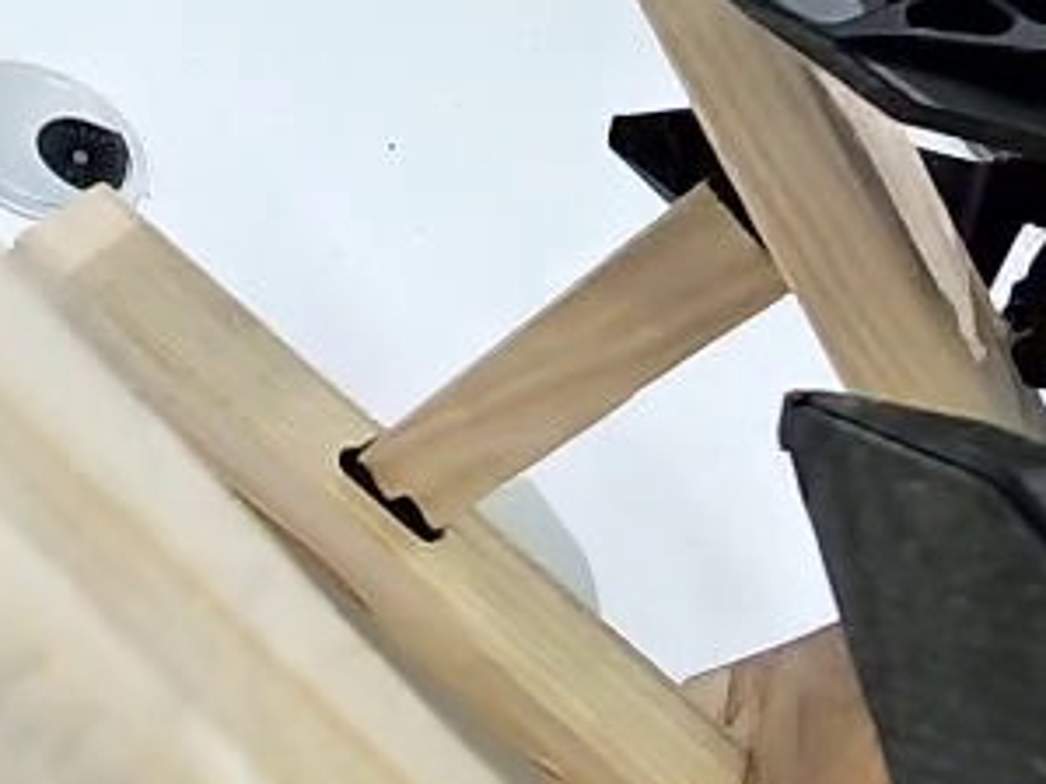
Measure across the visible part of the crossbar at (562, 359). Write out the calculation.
Real span ≈ 2.6 cm
Endpoints: (533, 318), (604, 418)
Span in the image = √((604 − 533)² + (418 − 318)²) = 123 px
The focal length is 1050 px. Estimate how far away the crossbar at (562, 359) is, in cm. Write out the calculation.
Depth = focal length × real span / span in the image = 1050 × 2.6 / 123 = 22.2 cm
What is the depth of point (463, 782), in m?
0.100
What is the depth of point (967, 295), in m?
0.170
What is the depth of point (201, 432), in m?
0.249
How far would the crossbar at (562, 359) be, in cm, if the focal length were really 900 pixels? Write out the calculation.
Depth = focal length × real span / span in the image = 900 × 2.6 / 123 = 19.0 cm
